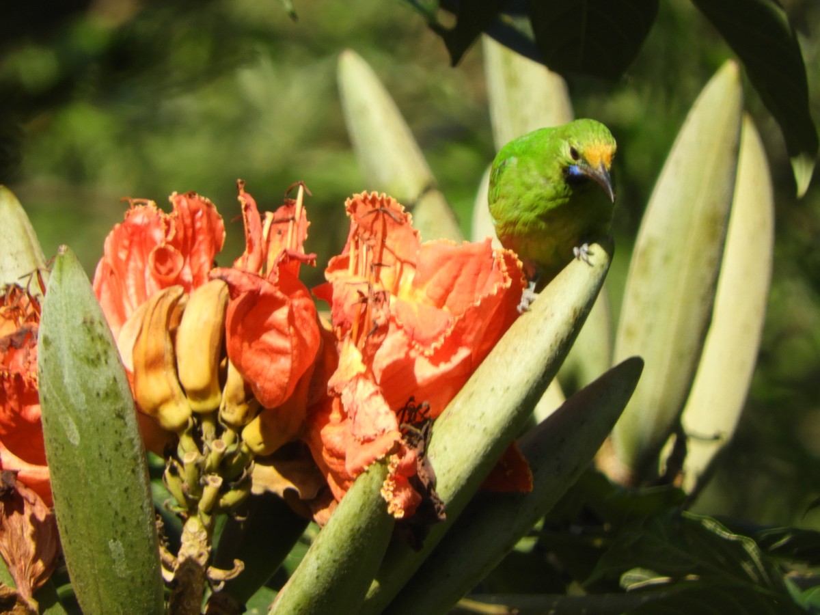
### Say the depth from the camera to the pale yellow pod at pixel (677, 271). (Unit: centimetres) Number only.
55.8

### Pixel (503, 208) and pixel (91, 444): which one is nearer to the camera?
pixel (91, 444)

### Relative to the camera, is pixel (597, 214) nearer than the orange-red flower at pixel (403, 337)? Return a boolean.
false

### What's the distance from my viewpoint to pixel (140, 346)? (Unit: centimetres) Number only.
43.3

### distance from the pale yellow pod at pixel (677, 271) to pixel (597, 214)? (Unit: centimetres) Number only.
13.0

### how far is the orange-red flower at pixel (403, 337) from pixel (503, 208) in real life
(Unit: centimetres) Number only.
25.7

